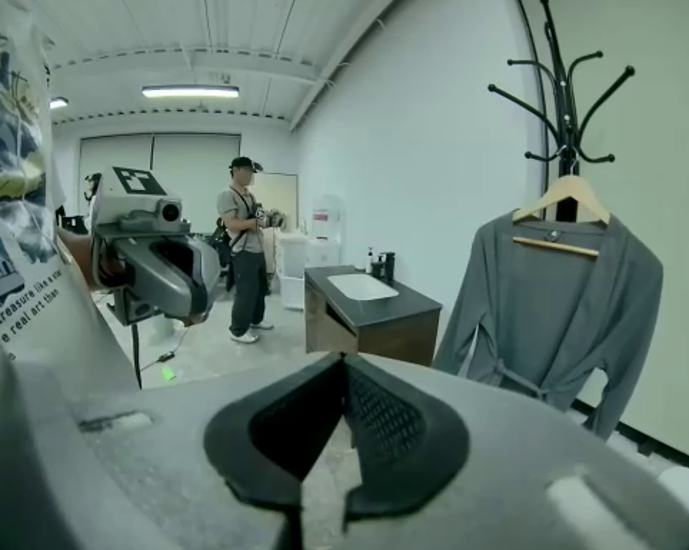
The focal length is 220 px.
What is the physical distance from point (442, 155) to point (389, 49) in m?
1.10

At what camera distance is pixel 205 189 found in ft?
12.23

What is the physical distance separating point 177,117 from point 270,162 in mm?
2201

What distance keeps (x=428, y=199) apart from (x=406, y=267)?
427 millimetres

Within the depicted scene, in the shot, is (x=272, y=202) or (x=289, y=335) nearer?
(x=289, y=335)

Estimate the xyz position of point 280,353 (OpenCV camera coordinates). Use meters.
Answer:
(-0.529, 0.669, 1.766)

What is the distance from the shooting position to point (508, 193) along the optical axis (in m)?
0.67

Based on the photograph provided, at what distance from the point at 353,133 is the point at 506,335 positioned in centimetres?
195.1

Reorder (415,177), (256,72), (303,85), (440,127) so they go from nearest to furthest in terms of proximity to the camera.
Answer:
1. (440,127)
2. (415,177)
3. (256,72)
4. (303,85)

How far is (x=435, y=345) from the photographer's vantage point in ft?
3.64

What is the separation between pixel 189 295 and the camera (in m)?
0.12

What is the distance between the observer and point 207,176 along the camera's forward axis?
12.040 feet

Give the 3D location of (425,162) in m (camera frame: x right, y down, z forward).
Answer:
(0.443, -0.603, 1.025)

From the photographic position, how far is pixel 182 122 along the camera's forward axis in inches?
119.07

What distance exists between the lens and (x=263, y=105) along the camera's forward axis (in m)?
3.04

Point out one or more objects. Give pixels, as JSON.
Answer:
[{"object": "black coat rack", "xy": [561, 93]}, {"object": "robe", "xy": [558, 305]}]

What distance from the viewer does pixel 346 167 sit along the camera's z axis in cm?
191.1
